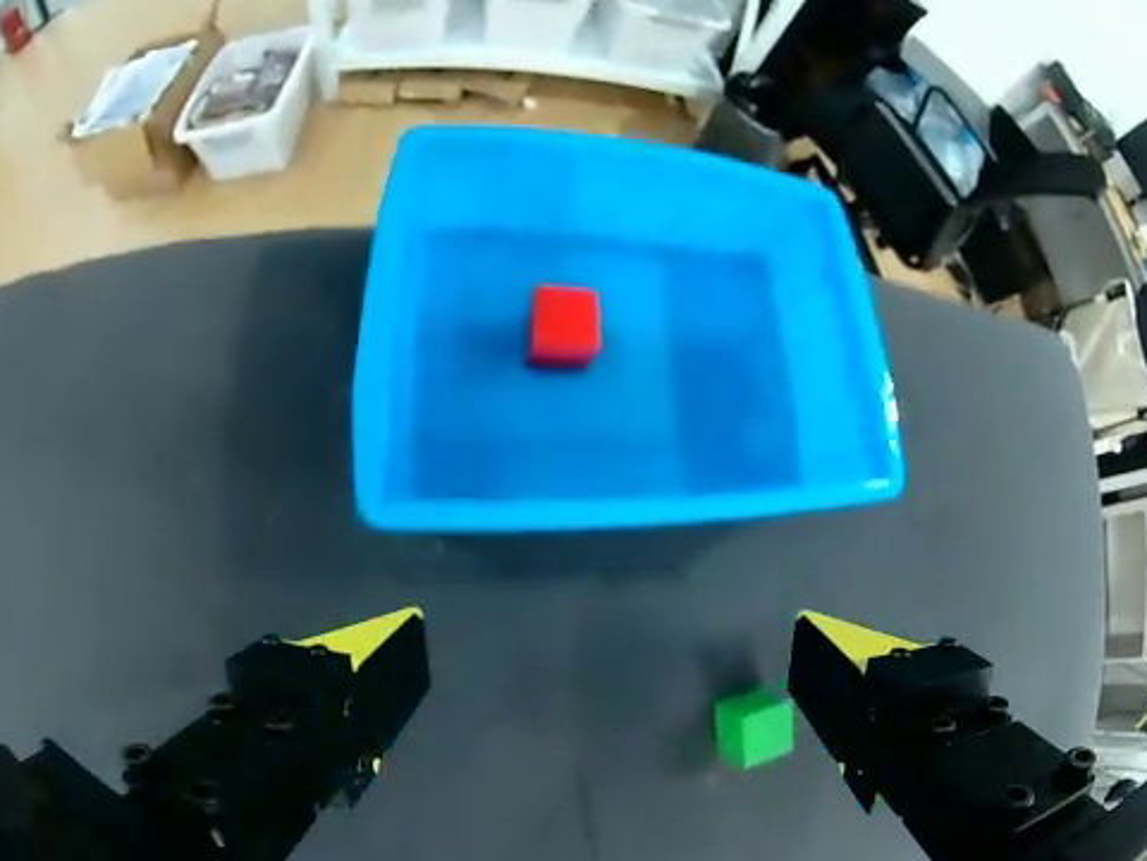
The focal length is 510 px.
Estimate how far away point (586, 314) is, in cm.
22.1
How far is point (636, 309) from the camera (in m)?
0.263
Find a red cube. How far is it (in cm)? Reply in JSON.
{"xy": [562, 326], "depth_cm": 21.7}
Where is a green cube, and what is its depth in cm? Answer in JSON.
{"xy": [758, 725], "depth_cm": 20.5}
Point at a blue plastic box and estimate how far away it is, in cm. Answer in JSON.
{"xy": [421, 446], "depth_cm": 21.8}
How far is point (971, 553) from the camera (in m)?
0.308
